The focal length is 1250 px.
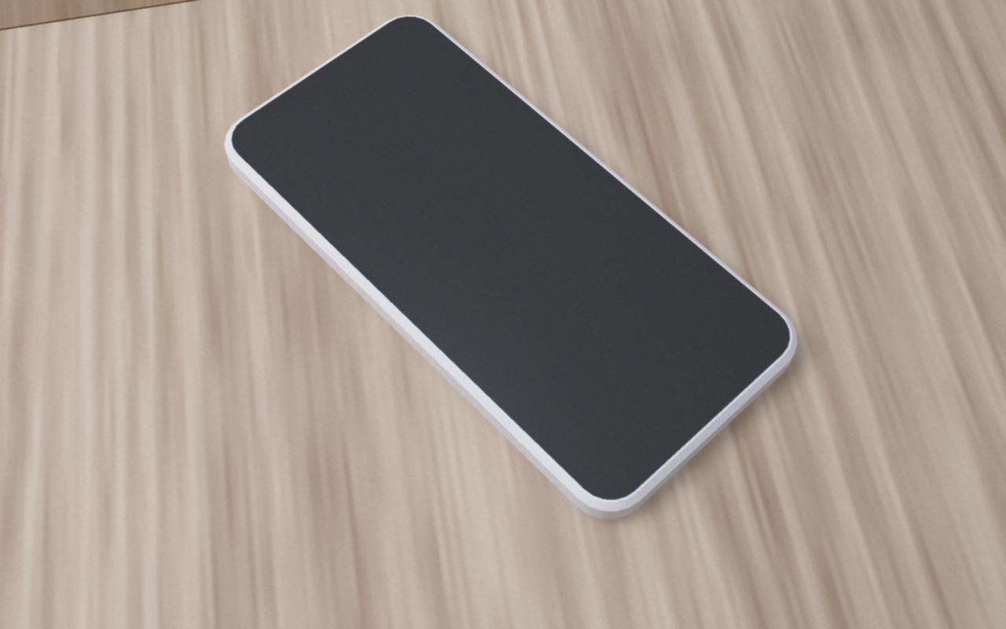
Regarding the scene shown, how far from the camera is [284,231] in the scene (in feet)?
1.061

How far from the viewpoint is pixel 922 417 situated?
0.300 meters

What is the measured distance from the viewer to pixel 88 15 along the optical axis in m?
0.358

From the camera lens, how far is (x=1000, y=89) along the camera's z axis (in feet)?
1.153

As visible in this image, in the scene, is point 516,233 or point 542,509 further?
point 516,233

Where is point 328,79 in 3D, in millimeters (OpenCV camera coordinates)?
(-47, -64, 338)

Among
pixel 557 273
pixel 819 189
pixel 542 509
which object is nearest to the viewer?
pixel 542 509

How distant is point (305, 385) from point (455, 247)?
5.0 centimetres

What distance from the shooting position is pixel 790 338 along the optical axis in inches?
11.84

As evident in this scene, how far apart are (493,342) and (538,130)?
0.065 meters

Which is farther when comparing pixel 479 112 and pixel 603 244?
pixel 479 112

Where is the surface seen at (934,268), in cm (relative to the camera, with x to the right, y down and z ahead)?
(11.1, -1.2, 32.1)

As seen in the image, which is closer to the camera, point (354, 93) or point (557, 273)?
point (557, 273)

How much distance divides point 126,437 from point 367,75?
0.381ft

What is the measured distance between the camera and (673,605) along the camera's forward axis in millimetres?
276

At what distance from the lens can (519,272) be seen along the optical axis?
1.013 feet

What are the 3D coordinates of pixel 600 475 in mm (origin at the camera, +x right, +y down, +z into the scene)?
(22, 36, 282)

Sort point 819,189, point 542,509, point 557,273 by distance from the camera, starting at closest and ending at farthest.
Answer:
point 542,509
point 557,273
point 819,189

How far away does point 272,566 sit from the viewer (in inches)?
10.98

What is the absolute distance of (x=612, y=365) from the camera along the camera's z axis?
296mm

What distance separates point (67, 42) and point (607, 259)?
0.167 m

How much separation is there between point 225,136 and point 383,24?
55 mm

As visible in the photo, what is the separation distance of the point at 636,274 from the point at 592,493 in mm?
59
